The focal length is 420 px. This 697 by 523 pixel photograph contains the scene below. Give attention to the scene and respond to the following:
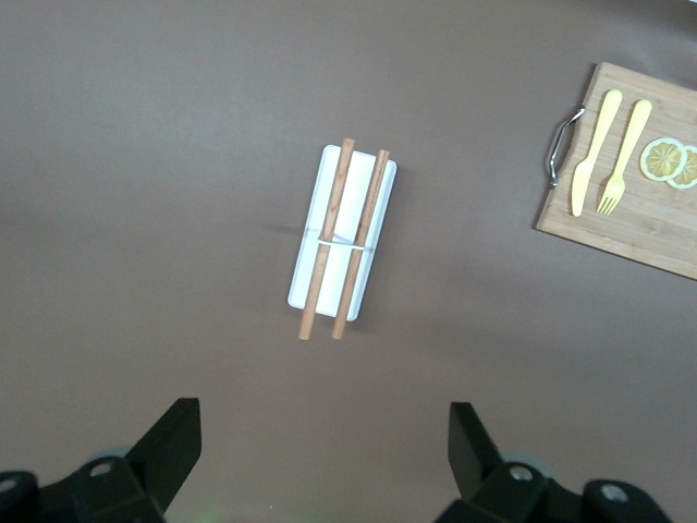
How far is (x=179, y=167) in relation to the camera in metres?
0.60

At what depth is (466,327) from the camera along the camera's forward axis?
0.64 meters

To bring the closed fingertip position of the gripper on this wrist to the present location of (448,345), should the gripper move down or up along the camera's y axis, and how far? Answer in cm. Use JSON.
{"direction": "down", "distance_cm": 6.0}

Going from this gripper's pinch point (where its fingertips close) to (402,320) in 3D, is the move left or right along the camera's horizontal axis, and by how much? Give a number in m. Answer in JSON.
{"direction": "right", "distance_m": 0.087}

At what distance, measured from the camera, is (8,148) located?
59.8 centimetres

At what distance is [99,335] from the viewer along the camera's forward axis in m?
0.64

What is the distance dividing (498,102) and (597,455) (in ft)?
1.88

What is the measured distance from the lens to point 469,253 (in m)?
0.62

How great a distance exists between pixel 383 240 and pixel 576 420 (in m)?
0.42

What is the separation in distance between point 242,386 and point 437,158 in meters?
0.45

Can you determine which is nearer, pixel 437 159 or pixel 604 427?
pixel 437 159

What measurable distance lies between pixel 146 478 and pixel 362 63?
579mm

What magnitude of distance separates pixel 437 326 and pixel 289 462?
324mm

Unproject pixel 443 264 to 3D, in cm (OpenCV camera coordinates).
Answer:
(13.6, -0.3, 62.6)

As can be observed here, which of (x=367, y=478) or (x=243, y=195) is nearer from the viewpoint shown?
(x=243, y=195)

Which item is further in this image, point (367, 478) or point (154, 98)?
point (367, 478)

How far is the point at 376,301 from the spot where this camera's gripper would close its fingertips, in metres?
0.47

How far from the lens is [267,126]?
0.59 meters

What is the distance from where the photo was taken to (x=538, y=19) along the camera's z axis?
0.57 metres

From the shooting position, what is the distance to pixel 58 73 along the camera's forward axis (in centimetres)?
58.1

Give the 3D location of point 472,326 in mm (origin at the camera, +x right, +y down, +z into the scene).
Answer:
(182, 91, 640)

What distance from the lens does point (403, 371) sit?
0.65 meters

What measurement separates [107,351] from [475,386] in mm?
573

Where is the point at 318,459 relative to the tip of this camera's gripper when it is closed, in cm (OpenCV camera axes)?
(-4.3, 24.8, 51.2)

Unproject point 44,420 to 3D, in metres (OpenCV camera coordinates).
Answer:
(-0.490, 0.245, 0.665)
